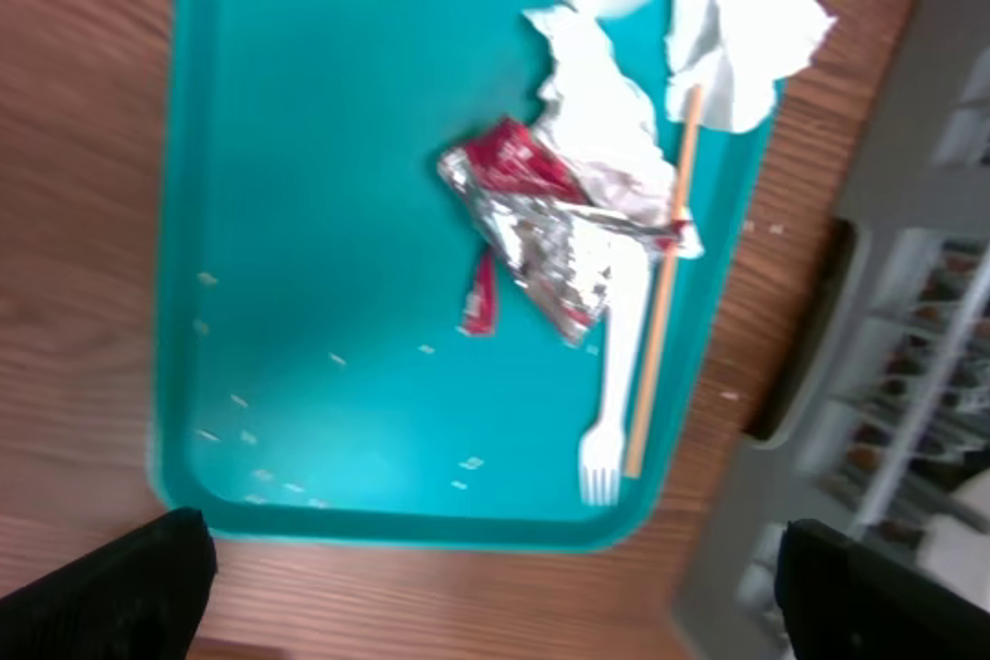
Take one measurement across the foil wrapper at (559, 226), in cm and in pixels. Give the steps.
Physical size ≈ 10.4 cm
Edges: (469, 141), (612, 276)
Size in pixels = √((612 - 469)² + (276 - 141)²) = 197 px
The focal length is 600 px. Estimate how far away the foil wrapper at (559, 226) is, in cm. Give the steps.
Depth = focal length · physical size / size in pixels = 600 · 10.4 / 197 = 31.7 cm
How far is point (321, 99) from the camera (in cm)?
29.1
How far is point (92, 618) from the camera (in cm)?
6.8
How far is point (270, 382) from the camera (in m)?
0.326
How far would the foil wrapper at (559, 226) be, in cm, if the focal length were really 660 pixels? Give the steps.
Depth = focal length · physical size / size in pixels = 660 · 10.4 / 197 = 34.8 cm
